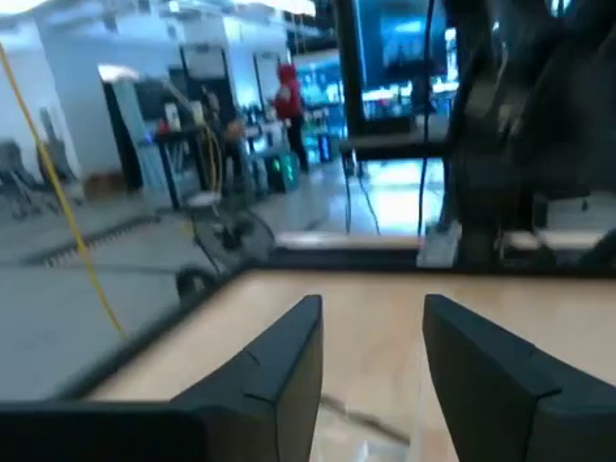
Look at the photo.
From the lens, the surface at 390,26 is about 104.2 cm away.
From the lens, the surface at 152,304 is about 266.5 cm away.
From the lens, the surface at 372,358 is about 42.4 cm away.
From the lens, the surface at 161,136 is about 437.3 cm away.
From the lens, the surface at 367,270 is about 62.4 cm away.
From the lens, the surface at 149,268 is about 328.1 cm away.
